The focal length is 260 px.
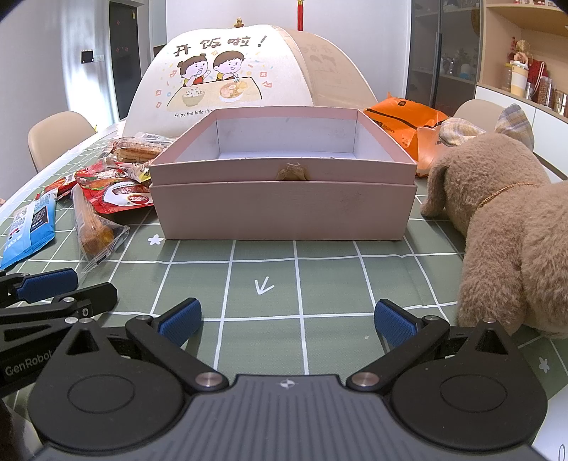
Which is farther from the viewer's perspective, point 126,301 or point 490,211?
point 126,301

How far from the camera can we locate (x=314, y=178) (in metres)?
0.180

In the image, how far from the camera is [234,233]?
20.5 centimetres

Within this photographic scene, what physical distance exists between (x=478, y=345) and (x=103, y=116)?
133.65 inches

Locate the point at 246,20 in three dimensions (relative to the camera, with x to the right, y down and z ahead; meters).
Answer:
(-0.288, -1.554, 1.380)

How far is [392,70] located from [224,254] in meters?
2.109

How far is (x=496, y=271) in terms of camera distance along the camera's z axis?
11.0 centimetres

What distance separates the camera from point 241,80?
1.259 ft

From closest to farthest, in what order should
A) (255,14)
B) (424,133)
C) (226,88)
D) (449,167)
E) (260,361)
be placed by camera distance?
1. (260,361)
2. (449,167)
3. (424,133)
4. (226,88)
5. (255,14)

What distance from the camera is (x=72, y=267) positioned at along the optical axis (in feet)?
0.588

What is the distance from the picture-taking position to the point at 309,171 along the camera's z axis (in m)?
0.178

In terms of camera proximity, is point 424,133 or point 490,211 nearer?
point 490,211

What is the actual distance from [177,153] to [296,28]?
6.148 ft

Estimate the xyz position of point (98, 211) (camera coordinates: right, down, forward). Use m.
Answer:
(-0.165, -0.024, 0.187)

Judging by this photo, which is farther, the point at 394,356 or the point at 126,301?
the point at 126,301

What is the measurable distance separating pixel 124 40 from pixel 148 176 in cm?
395.9

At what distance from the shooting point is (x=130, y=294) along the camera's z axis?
16.2 centimetres

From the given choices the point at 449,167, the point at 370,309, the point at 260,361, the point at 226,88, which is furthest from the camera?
the point at 226,88

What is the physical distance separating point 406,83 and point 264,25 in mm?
1748

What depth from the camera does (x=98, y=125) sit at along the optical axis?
2192mm

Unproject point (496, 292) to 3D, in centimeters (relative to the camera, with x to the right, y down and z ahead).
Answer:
(11.1, 2.8, 10.6)

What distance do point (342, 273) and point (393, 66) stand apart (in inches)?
82.60

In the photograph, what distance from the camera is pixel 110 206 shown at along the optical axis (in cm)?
19.8
